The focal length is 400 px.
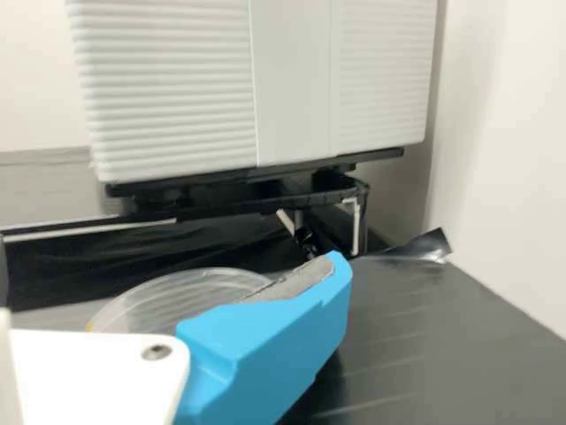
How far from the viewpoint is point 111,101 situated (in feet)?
0.93

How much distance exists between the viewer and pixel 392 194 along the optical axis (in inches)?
19.98

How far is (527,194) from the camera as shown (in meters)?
0.33

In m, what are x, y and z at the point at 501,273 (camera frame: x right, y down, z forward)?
(0.200, 0.056, 0.365)

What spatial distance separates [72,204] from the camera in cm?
40.9

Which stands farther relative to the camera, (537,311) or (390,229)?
(390,229)

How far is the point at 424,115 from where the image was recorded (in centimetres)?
39.9

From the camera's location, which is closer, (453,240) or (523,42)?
(523,42)

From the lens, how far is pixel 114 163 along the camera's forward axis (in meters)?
0.30

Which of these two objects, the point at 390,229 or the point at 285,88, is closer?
the point at 285,88

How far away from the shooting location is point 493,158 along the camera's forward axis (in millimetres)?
352

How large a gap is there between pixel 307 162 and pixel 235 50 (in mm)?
116

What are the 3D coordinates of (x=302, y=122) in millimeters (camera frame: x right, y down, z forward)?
(18, -77, 343)

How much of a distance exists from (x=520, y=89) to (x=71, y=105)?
0.82 metres

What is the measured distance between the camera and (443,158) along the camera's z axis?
0.41 metres

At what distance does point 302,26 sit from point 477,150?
193 mm

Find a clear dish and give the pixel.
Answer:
[177, 296]

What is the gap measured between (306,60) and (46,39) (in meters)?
0.70
